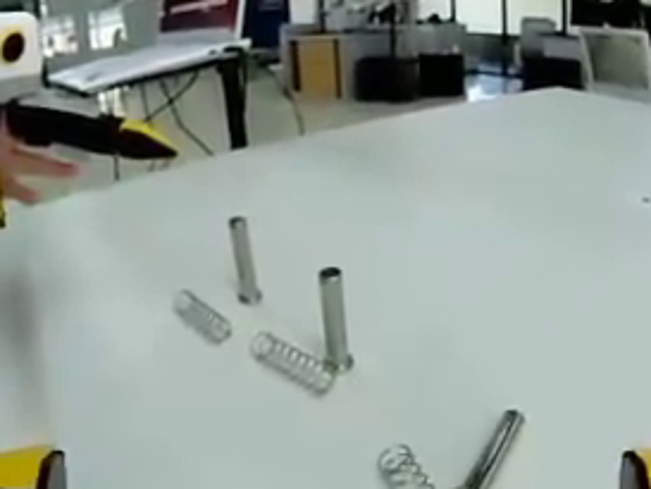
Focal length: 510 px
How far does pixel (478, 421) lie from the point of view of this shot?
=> 8.6 inches
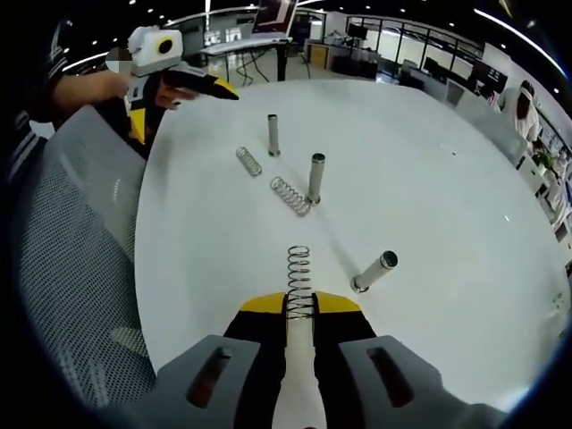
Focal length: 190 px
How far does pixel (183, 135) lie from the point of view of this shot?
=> 11.7 inches
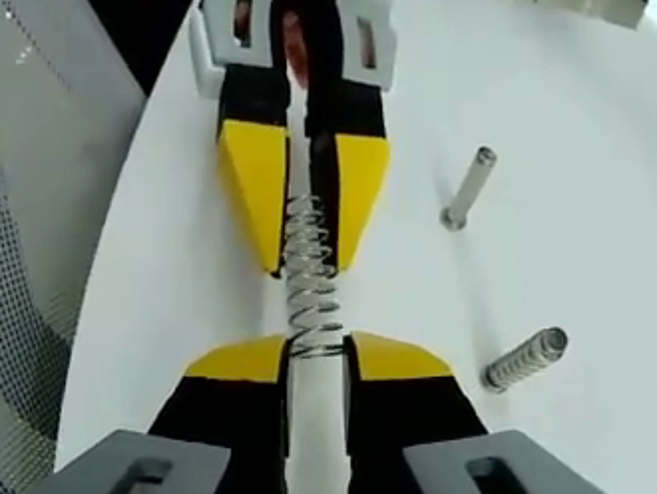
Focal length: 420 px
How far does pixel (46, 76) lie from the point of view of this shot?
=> 7.7 inches
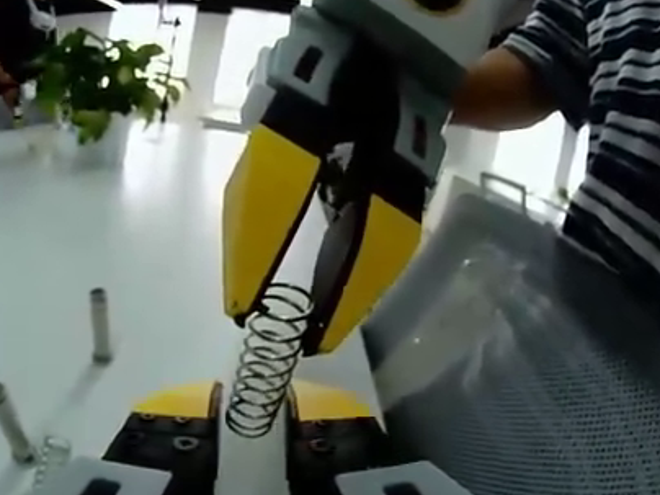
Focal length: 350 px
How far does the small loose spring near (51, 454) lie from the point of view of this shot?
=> 4.6 inches
